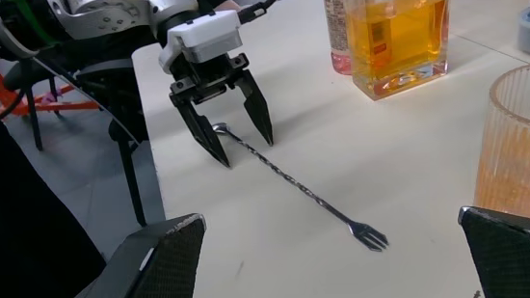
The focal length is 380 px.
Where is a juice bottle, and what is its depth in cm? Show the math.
Pixel: (396, 5)
Opposite edges: (348, 32), (447, 32)
Size in pixels = 447 − 348 = 99 px
Physical size ≈ 9.7 cm
Depth = focal length × physical size ÷ size in pixels = 380 × 9.7 ÷ 99 = 37.2 cm
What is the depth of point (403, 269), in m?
0.239
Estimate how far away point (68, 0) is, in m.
0.305
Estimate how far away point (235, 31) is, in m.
0.303
